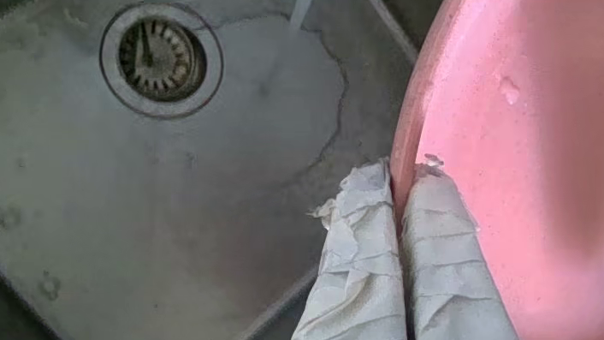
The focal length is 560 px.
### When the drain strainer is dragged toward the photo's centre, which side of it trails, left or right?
left

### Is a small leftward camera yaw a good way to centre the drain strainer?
yes

